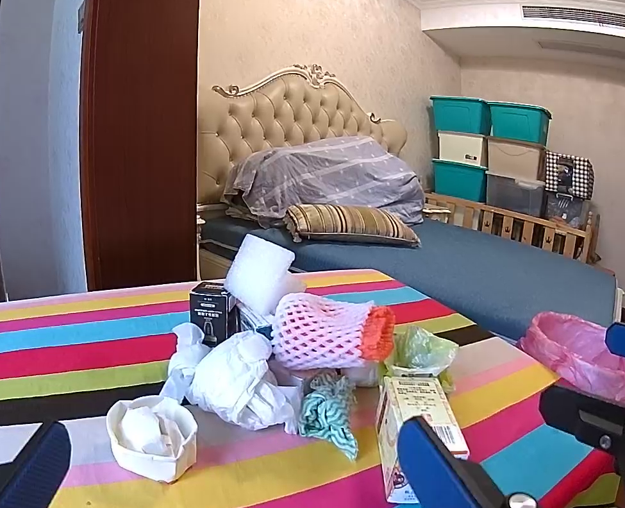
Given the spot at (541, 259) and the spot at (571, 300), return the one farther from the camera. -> the spot at (541, 259)
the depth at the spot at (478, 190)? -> around 3.5 m
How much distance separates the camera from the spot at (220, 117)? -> around 2.1 m
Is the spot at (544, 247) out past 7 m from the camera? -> no
